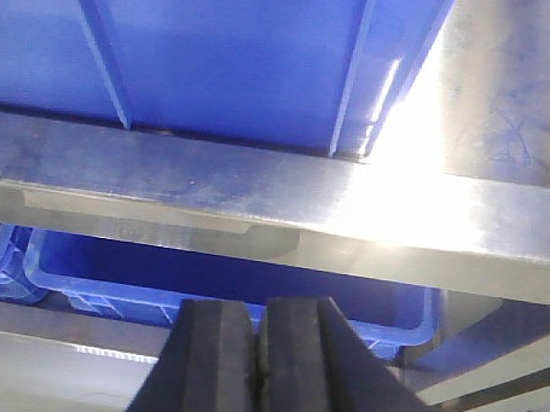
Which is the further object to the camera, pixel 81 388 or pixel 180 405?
pixel 81 388

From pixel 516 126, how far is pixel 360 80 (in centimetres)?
11.8

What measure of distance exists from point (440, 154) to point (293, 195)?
83mm

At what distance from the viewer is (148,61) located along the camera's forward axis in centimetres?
23.8

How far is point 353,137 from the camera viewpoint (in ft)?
0.87

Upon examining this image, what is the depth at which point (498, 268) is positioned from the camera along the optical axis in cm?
26.8

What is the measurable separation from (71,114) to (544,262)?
0.22m

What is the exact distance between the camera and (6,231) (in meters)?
0.59

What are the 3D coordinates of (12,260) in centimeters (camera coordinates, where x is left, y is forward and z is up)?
(27.0, 61.4, -5.6)

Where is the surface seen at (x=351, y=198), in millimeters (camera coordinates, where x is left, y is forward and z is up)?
(-33, 264, 3)

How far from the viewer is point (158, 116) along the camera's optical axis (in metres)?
0.27

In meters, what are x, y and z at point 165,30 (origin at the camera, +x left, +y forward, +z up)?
(0.041, 0.221, 0.065)

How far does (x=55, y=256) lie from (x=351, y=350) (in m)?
0.57

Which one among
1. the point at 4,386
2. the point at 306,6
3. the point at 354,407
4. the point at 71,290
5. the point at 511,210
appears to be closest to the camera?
the point at 354,407

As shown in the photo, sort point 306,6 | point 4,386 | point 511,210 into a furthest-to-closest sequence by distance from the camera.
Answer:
point 4,386 → point 511,210 → point 306,6

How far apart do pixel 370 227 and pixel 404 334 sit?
35.3cm

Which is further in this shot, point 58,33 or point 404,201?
point 404,201

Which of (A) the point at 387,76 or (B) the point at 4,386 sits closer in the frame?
(A) the point at 387,76

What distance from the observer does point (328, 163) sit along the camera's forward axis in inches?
10.65

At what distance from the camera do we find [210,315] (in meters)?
0.11

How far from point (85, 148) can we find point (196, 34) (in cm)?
8.7

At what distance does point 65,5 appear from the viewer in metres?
0.22

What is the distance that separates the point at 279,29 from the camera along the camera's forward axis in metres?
0.21
